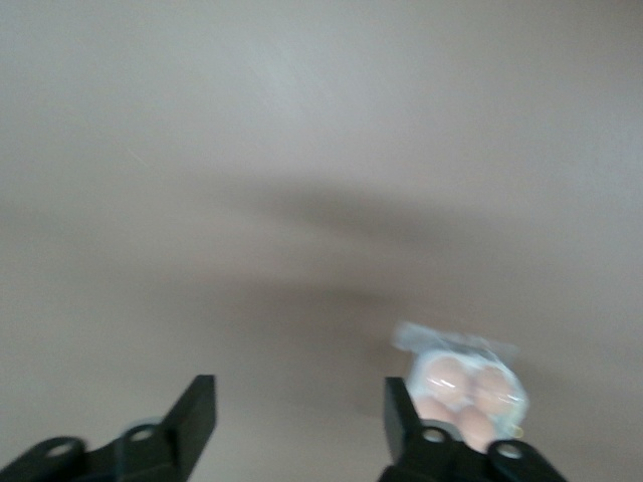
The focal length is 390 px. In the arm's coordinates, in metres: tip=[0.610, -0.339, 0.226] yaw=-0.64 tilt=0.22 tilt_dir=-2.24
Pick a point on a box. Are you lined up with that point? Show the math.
Box: at (467, 387)
Going straight down, the gripper lands at: (315, 236)
Offset right in the image ~ 0.152 m
Offset up in the image ~ -0.155 m
Image right, in the arm's axes = (cos(yaw), sin(yaw)) = (cos(-0.64), sin(-0.64)) = (0.802, -0.597)
Image up, in the arm's axes = (-sin(yaw), cos(yaw)) = (0.597, 0.802)
Move = offset right * image right + offset up * image up = 0.152 * (0.802, -0.597) + (-0.155) * (0.597, 0.802) = (0.029, -0.215) m
Target = tip + move = (0.610, -0.339) + (0.029, -0.215) = (0.639, -0.554) m
Distance to move = sqrt(0.029**2 + (-0.215)**2) = 0.217 m
Lined up (within 0.02 m)? 0.217 >= 0.02, so no
